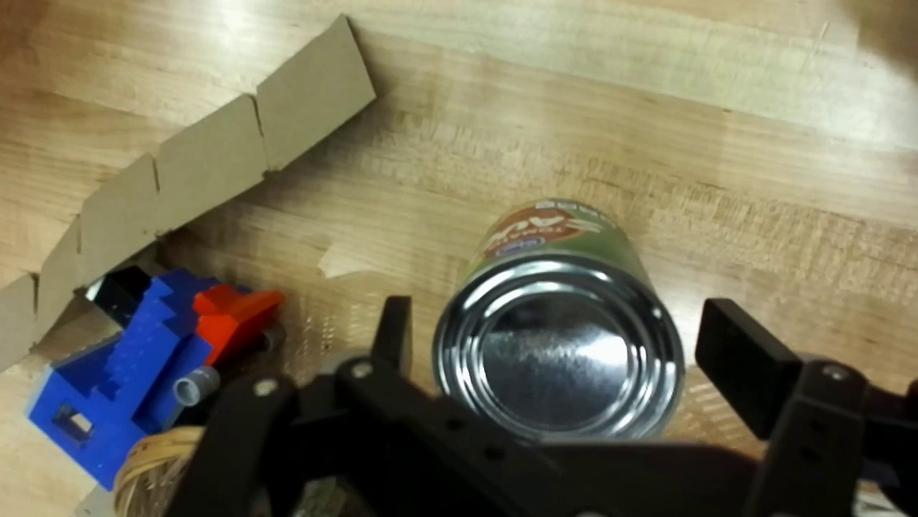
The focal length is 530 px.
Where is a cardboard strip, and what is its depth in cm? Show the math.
Pixel: (317, 92)
Edges: (264, 135), (360, 55)
Size in the image = √((360 - 264)² + (135 - 55)²) = 125 px
Physical size ≈ 4.9 cm
Depth = focal length · physical size / size in the image = 530 · 4.9 / 125 = 20.8 cm
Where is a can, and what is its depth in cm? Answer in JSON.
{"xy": [559, 360], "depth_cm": 14.1}
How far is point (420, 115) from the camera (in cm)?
20.4
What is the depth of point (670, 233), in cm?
20.0
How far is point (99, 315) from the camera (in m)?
0.264
